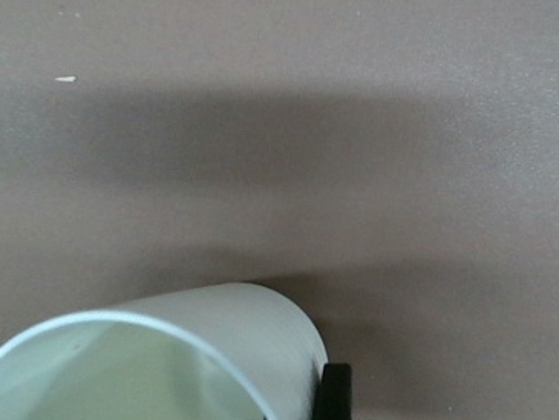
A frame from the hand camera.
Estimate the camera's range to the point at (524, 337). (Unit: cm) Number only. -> 18.1
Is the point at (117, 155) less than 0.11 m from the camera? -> No.
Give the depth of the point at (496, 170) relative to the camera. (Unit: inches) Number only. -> 7.0
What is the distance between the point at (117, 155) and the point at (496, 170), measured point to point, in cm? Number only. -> 12.1
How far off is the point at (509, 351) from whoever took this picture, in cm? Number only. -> 18.3
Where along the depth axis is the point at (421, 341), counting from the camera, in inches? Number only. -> 7.4
